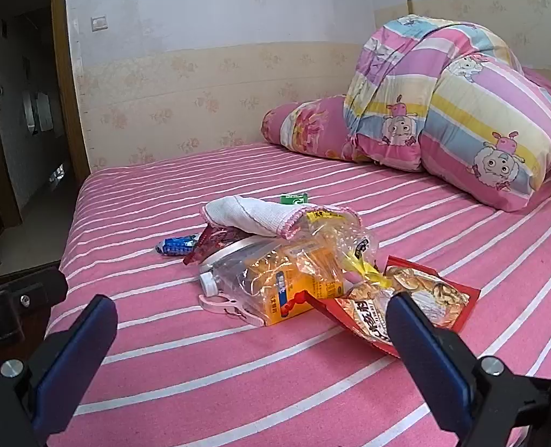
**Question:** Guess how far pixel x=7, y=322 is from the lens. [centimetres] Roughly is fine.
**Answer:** I'd estimate 9 centimetres.

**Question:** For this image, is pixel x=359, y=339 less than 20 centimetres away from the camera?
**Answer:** Nope.

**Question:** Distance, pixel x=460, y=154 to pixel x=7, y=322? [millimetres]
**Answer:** Just about 777 millimetres.

